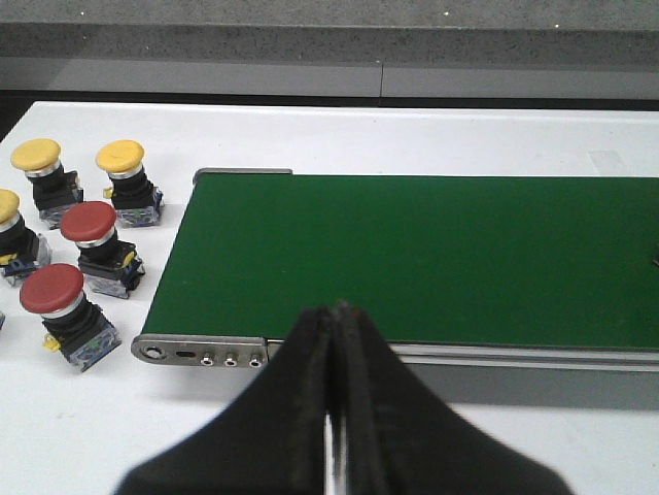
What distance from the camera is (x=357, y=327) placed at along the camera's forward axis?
9.5 cm

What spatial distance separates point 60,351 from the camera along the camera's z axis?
0.373m

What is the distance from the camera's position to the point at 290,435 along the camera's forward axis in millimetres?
66

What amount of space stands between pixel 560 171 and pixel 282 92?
0.313 meters

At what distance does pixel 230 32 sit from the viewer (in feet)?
1.733

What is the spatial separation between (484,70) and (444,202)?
243 mm

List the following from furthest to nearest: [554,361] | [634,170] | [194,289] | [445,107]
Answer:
[445,107]
[634,170]
[194,289]
[554,361]

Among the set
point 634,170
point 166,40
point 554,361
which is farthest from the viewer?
point 166,40

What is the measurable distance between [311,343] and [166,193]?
0.432 meters

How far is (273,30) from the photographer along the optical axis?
523mm

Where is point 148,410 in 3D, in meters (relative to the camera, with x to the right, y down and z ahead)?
(-0.121, 0.124, 0.340)

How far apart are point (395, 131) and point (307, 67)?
0.121 m

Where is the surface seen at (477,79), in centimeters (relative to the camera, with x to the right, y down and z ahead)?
(16.2, -15.9, 55.9)

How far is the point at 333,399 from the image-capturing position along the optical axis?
0.095 metres

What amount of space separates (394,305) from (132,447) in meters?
0.190

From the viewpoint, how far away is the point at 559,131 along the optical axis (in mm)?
549

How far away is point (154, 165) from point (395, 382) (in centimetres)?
49.0

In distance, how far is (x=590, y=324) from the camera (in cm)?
30.1

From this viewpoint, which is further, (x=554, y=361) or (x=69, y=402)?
(x=69, y=402)

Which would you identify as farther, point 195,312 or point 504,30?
point 504,30

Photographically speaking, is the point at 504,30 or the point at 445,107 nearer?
the point at 504,30

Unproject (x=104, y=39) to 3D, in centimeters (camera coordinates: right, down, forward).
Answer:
(-24.2, -19.8, 54.6)

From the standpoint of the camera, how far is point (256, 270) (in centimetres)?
33.5
